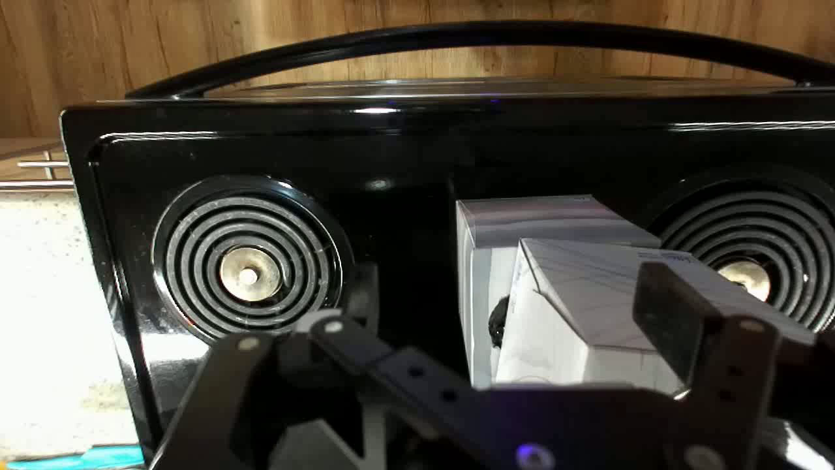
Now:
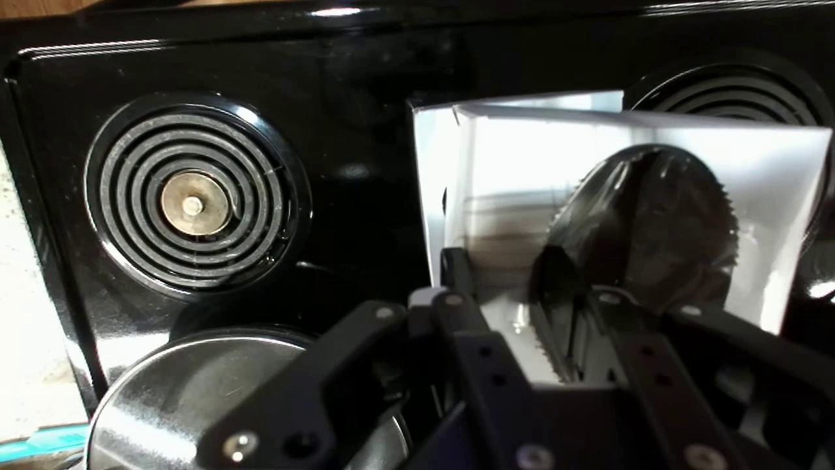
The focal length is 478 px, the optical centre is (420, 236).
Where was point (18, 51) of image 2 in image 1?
[100, 136]
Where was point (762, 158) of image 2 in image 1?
hidden
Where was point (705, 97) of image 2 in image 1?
[733, 208]
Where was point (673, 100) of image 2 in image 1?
[701, 208]
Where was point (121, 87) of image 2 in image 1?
[191, 169]
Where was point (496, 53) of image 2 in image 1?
[537, 157]
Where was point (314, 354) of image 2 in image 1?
on the gripper
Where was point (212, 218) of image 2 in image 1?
[264, 287]
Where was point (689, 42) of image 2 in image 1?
[721, 156]
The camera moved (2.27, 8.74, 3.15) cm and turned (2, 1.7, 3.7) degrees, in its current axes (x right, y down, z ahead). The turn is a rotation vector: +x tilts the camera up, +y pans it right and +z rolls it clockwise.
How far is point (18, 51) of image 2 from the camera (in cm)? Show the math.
Match in image 1: (100, 136)
Lens distortion: small
Without the rotation = (100, 136) rotated by (-2, -1.7, -3.7) degrees = (76, 173)
Disparity in y = 173 − 51 = 122 px
Pixels from centre = 173 − 236 = -63 px
Depth = (focal length × move down − pixels from centre × move ahead) ÷ disparity = (478 × 8.74 − (-63) × 3.15) ÷ 122 = (4177.72 − (-198.45)) ÷ 122 = 4376.17 ÷ 122 = 35.9 cm
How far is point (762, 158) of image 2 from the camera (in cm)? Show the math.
Match in image 1: hidden, so can't triangulate
Depth by eye ≈ 16.3 cm
